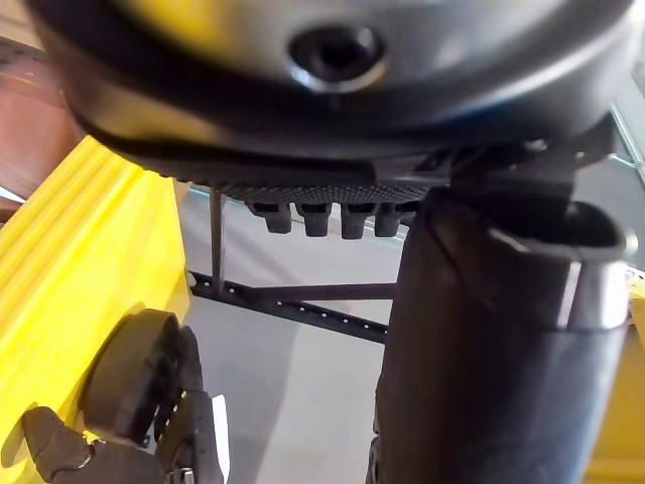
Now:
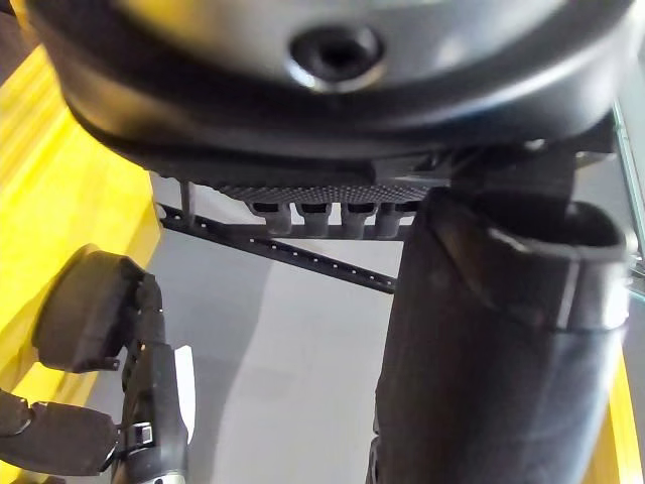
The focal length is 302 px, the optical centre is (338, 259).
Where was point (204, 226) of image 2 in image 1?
[232, 291]
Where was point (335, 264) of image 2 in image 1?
[366, 325]
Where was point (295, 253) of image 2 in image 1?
[324, 314]
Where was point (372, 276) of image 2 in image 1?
hidden
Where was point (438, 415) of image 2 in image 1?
on the gripper
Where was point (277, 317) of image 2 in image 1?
[307, 385]
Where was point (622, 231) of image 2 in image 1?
on the gripper
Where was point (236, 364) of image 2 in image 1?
[264, 441]
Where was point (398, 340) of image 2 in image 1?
on the gripper
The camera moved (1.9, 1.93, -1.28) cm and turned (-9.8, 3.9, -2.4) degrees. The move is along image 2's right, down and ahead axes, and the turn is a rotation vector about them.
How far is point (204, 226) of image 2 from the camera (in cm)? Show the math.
In image 1: (232, 291)
Lens distortion: small
Corrected for the turn = (232, 291) rotated by (9.8, -3.9, 2.4) degrees = (208, 234)
Shift in y = 234 − 226 = 8 px, too small to triangulate
Depth ≈ 66.5 cm
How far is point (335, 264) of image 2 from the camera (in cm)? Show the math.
In image 1: (366, 325)
Lens distortion: small
Corrected for the turn = (366, 325) rotated by (9.8, -3.9, 2.4) degrees = (343, 273)
Shift in y = 273 − 264 = 9 px, too small to triangulate
Depth ≈ 75.5 cm
